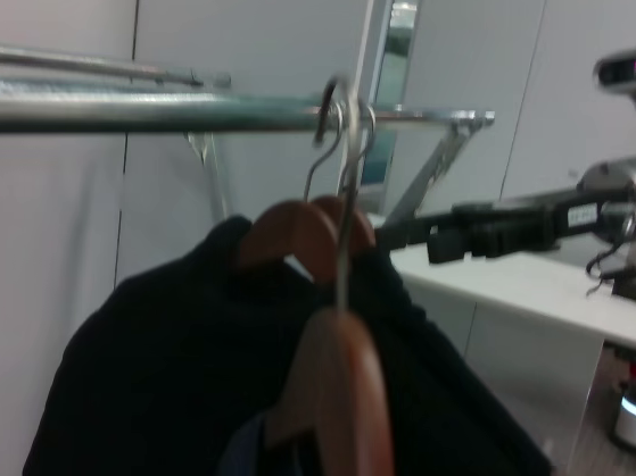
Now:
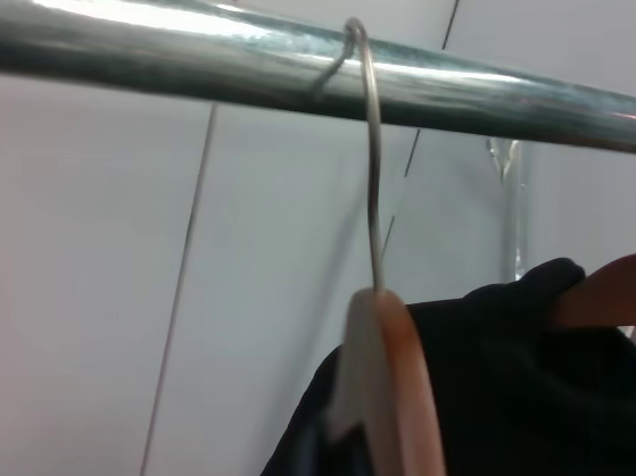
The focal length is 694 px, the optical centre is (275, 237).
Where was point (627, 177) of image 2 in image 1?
[298, 147]
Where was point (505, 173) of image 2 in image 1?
[204, 157]
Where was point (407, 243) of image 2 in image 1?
[137, 233]
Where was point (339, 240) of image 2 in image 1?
[70, 241]
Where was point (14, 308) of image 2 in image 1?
out of view
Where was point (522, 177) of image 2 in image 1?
[219, 158]
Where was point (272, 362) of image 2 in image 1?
[25, 372]
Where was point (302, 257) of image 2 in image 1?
[35, 264]
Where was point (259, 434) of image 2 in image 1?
[25, 445]
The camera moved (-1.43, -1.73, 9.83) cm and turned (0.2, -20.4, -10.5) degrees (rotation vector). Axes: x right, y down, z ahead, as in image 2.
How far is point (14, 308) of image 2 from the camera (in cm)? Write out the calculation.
Same point in image 1: out of view, so can't triangulate
Depth: about 81.2 cm
